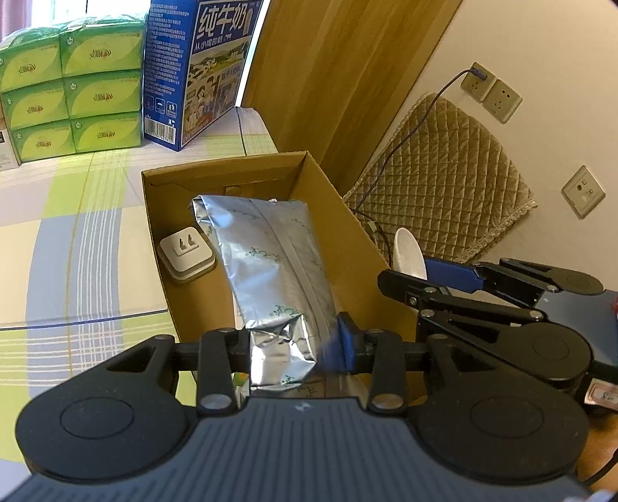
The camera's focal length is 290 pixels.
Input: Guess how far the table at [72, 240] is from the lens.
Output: 31.9 centimeters
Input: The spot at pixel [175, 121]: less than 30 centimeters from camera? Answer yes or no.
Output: No
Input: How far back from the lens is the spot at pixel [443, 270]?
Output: 19.5 centimeters
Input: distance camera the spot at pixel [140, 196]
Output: 40.1 centimeters
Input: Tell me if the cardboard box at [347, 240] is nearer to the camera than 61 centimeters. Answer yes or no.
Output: Yes
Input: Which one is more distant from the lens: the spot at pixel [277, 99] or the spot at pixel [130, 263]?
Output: The spot at pixel [277, 99]
